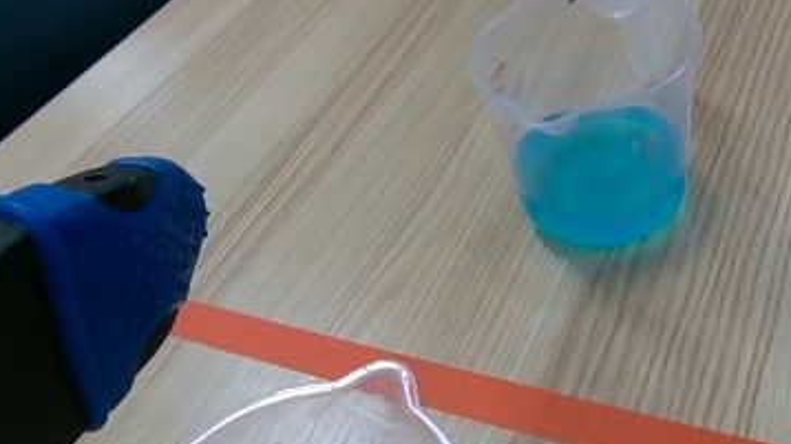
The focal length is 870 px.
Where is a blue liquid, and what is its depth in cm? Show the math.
Pixel: (602, 184)
Edge pixels: (524, 199), (683, 159)
Size in the image = √((683 - 524)² + (199 - 159)²) = 164 px
Physical size ≈ 6.8 cm
Distance = focal length · physical size / size in the image = 870 · 6.8 / 164 = 36.1 cm
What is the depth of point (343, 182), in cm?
45.1
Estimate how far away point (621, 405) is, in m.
0.318
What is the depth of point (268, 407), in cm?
23.8
